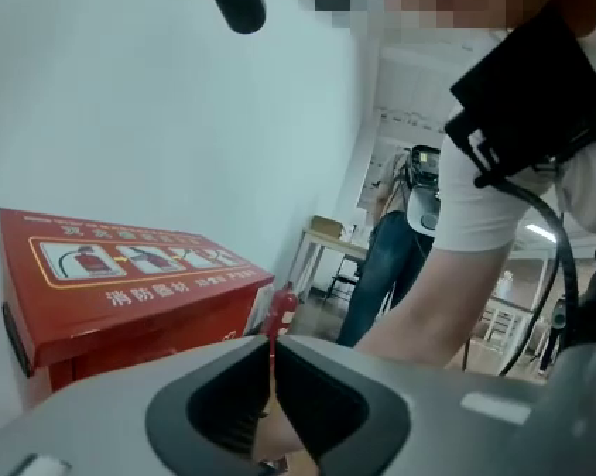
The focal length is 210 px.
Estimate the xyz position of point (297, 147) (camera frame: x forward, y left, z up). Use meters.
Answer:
(0.797, 0.000, 0.355)

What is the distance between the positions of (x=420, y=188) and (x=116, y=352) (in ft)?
3.292

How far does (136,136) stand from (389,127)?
3.491m

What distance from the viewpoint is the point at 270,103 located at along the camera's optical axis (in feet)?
1.698

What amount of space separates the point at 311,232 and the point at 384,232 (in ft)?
1.638

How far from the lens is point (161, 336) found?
5.20 inches

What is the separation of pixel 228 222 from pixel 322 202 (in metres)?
1.196

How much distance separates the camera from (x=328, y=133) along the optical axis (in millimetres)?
1149

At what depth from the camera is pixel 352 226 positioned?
175.6cm

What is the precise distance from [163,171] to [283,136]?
45.5cm

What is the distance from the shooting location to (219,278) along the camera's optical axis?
22.2 centimetres

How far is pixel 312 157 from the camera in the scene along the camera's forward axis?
3.382 ft

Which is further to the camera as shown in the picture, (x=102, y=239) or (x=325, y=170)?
(x=325, y=170)

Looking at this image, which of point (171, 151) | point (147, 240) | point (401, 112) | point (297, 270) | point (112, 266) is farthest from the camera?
point (401, 112)

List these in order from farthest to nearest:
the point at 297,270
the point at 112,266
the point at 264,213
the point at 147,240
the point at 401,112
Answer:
the point at 401,112 > the point at 297,270 > the point at 264,213 > the point at 147,240 > the point at 112,266

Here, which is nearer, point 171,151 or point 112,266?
point 112,266

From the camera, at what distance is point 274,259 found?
0.976m

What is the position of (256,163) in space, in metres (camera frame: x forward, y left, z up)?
(0.555, 0.112, 0.205)

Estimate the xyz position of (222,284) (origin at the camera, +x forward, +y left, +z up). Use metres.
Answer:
(0.212, 0.079, -0.049)

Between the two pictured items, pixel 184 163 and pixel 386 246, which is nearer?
pixel 184 163

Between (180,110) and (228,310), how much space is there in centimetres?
31.1

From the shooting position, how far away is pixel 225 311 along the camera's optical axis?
0.221m

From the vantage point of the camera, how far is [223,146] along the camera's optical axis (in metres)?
0.409
